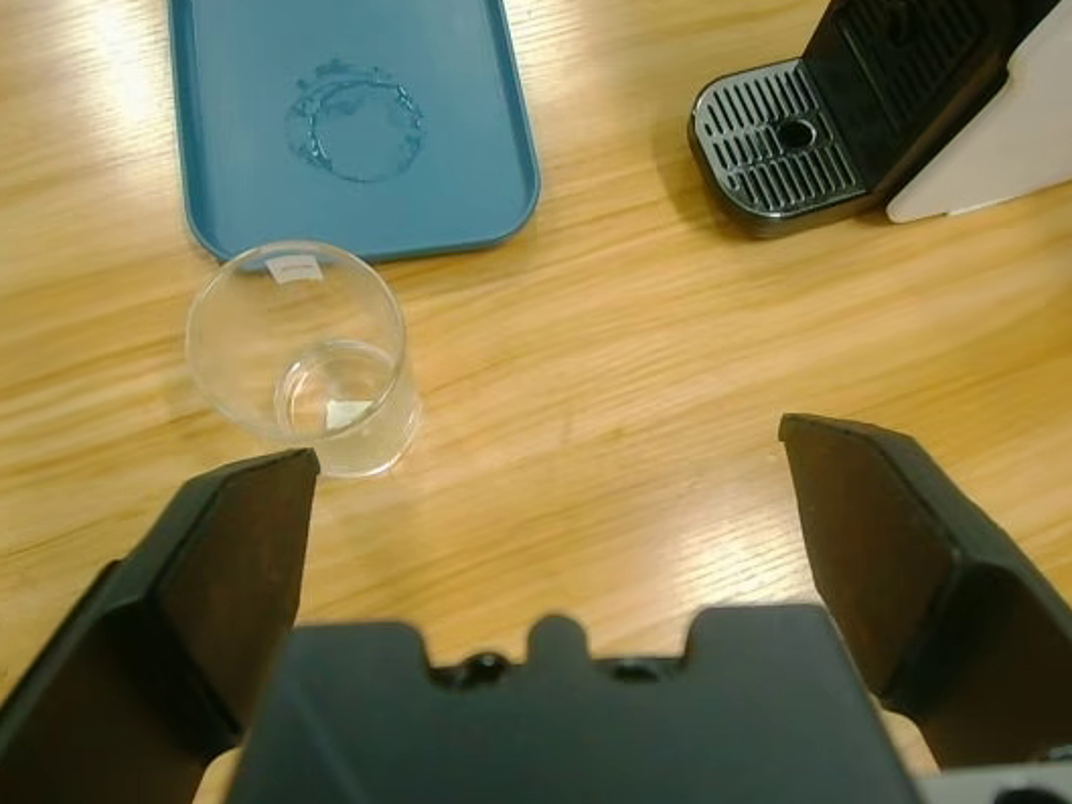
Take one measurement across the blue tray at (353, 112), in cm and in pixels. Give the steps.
Physical size ≈ 17.2 cm
Edge pixels: (179, 114), (525, 114)
Apparent size = 525 - 179 = 346 px
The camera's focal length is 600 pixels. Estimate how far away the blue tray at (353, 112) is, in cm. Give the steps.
Distance from the camera = focal length · physical size / apparent size = 600 · 17.2 / 346 = 29.8 cm
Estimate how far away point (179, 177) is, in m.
0.295
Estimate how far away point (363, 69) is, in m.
0.313
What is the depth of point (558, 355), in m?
0.300
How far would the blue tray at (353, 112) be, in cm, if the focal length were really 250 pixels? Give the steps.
Distance from the camera = focal length · physical size / apparent size = 250 · 17.2 / 346 = 12.4 cm
